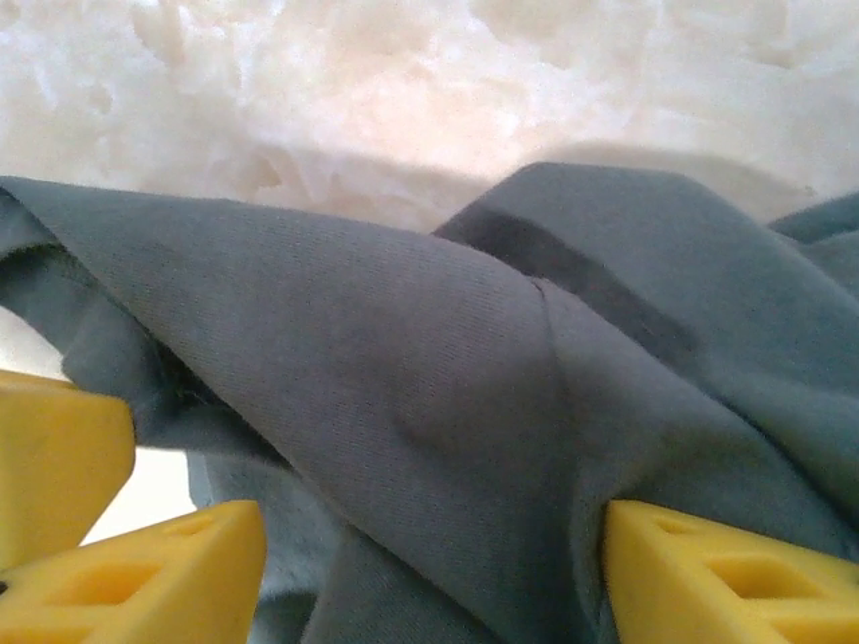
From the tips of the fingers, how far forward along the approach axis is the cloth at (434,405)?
For the fingertips to be even with the cloth at (434,405), the arm must advance 1.3 centimetres.
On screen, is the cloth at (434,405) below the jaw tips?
No.
